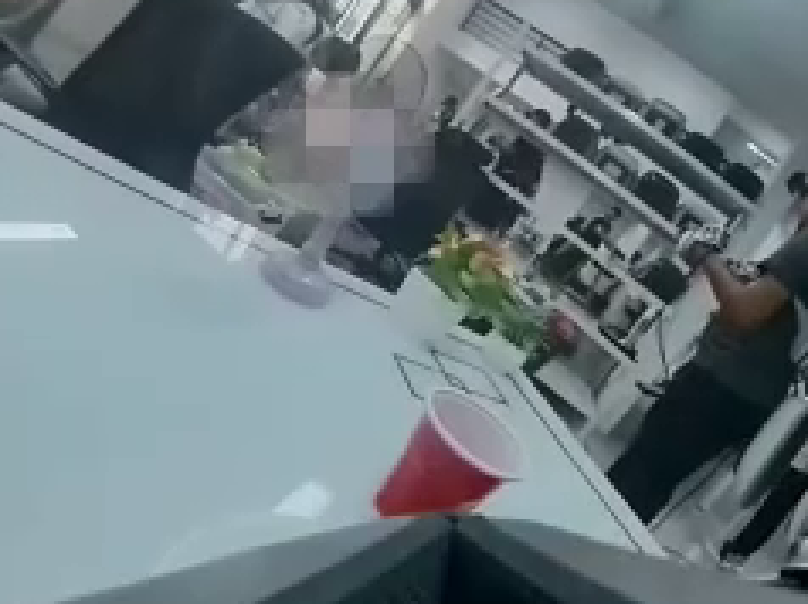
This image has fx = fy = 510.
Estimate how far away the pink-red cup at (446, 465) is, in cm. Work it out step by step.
Real span ≈ 5.5 cm
Edge pixels: (406, 444), (493, 491)
Span in the image = √((493 − 406)² + (491 − 444)²) = 99 px
Distance = focal length × real span / span in the image = 510 × 5.5 / 99 = 28.3 cm
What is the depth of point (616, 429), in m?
3.69
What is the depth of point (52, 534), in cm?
15.9
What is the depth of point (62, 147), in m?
0.42
